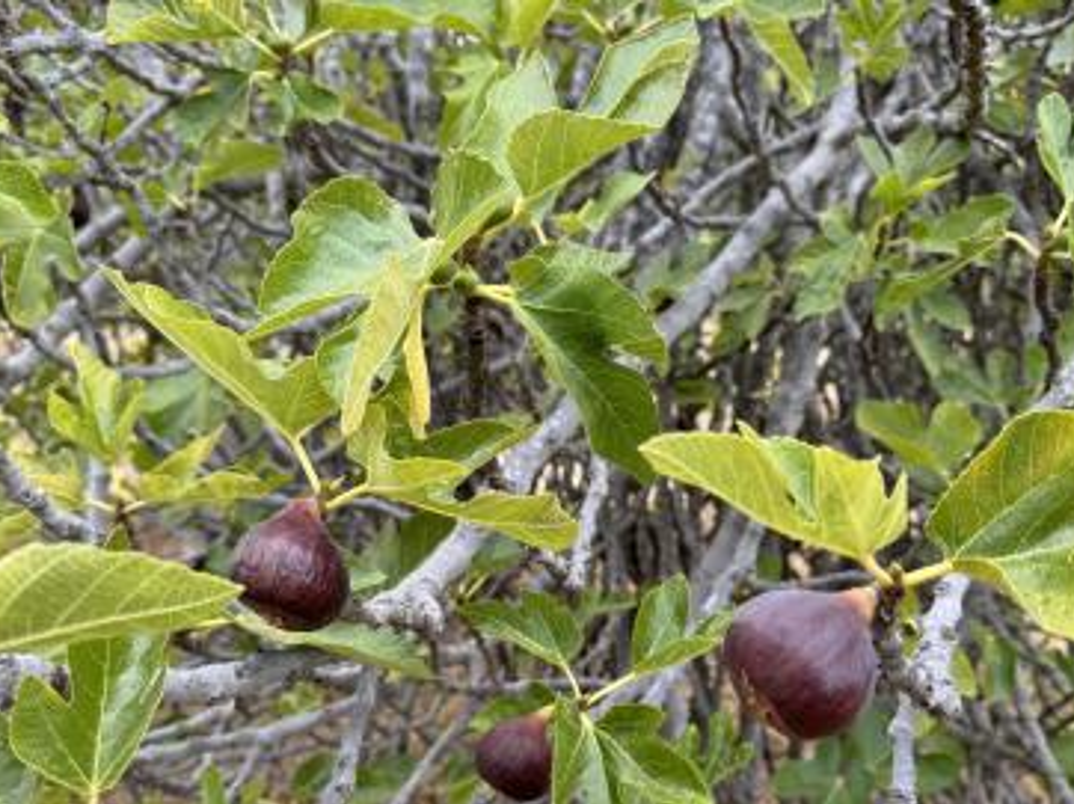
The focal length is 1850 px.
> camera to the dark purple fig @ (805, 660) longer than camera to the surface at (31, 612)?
Yes.
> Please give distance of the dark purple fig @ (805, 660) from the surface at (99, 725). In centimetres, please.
21.3 centimetres.
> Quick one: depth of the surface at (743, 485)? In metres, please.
0.495 metres.
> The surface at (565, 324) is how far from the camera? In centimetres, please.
62.4 centimetres.
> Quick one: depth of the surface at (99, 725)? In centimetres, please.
56.0 centimetres.
